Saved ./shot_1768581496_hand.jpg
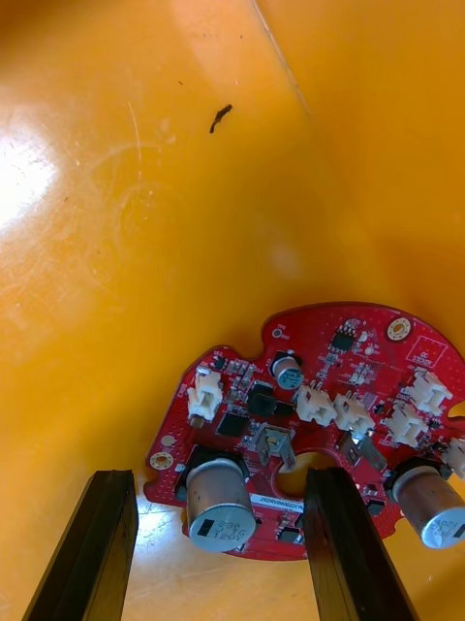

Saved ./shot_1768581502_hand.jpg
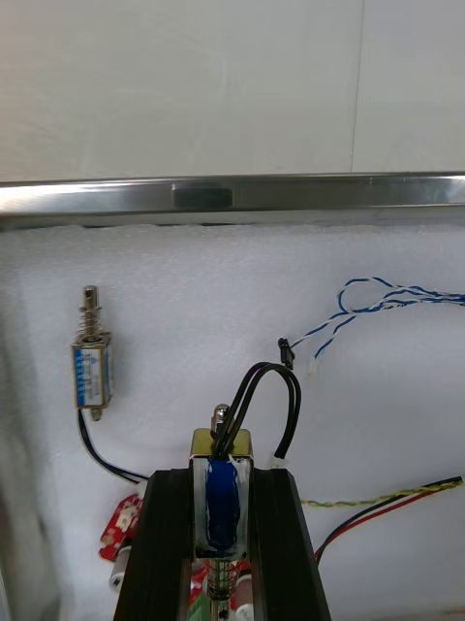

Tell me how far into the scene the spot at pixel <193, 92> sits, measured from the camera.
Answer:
6.0 inches.
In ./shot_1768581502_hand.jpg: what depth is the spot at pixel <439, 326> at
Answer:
7.2 inches.
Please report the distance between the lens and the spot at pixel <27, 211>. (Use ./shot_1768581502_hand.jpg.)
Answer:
5.3 inches.
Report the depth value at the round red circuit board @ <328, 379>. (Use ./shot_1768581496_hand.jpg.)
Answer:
3.7 inches.
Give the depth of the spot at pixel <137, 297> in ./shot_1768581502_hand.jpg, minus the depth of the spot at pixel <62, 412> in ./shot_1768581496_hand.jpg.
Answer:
2.8 inches.
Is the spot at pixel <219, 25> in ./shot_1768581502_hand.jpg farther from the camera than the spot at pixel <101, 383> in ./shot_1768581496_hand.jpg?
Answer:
Yes.
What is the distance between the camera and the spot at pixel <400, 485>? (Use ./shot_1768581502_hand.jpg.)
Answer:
8.0 inches.
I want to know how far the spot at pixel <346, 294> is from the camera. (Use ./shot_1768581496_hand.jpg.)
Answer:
4.1 inches.
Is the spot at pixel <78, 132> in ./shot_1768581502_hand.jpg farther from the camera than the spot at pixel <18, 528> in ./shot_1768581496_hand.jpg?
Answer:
Yes.
